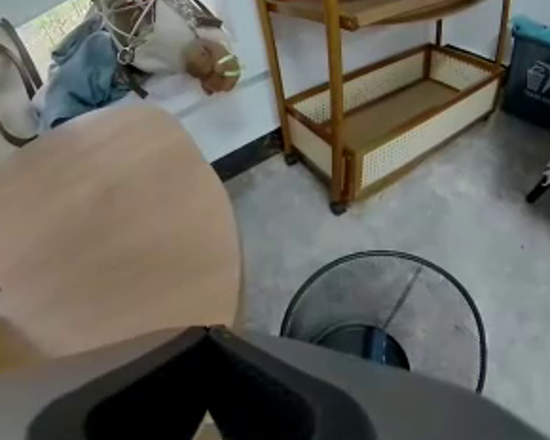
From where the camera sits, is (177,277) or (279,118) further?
(279,118)

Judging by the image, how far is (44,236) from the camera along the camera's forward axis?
215 millimetres

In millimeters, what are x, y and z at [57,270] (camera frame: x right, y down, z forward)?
(-172, 45, 189)

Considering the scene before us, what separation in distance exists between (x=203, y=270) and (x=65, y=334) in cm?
10.7

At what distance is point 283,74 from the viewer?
741 mm

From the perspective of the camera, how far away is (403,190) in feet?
2.516

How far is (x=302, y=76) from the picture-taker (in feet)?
2.539

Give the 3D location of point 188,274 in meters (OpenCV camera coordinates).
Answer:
(-0.054, 0.035, 0.177)

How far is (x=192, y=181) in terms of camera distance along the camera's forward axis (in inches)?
8.99

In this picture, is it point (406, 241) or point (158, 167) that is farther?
point (406, 241)

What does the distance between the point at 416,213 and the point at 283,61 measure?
0.522 meters

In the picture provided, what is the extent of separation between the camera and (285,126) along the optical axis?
0.787m

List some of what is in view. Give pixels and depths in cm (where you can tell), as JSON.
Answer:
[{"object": "table", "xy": [69, 217], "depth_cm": 22.5}, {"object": "black wire trash bin", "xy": [382, 313]}, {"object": "wooden shelf", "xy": [361, 10], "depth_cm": 40.1}]

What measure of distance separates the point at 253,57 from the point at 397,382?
72.0 centimetres

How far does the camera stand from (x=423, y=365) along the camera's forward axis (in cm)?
51.5

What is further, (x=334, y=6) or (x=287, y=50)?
(x=287, y=50)

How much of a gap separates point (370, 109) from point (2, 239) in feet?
3.337

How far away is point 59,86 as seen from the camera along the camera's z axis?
41.3cm
